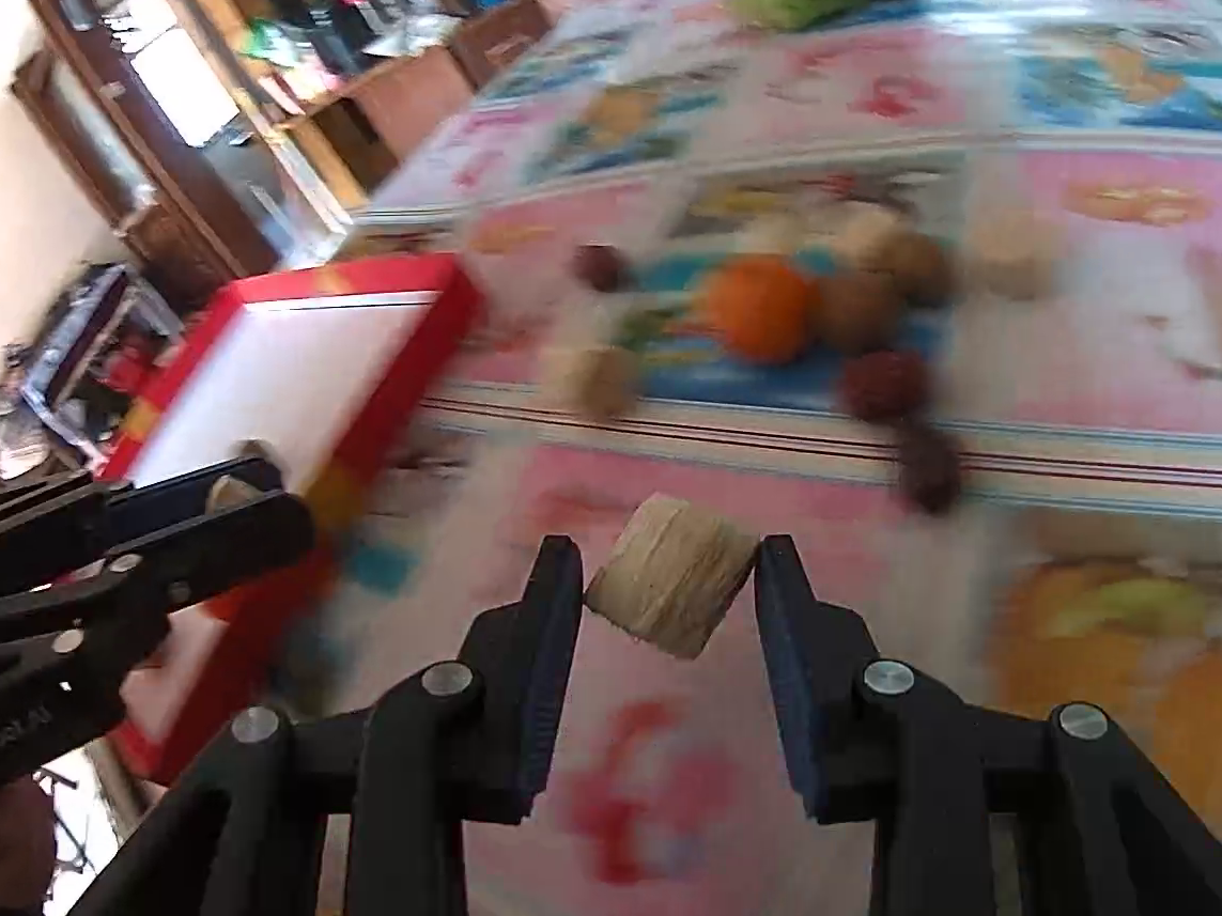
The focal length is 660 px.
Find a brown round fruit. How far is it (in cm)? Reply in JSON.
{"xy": [855, 304], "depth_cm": 17.6}
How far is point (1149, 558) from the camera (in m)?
0.112
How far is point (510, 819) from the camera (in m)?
0.062
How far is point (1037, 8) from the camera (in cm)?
29.3
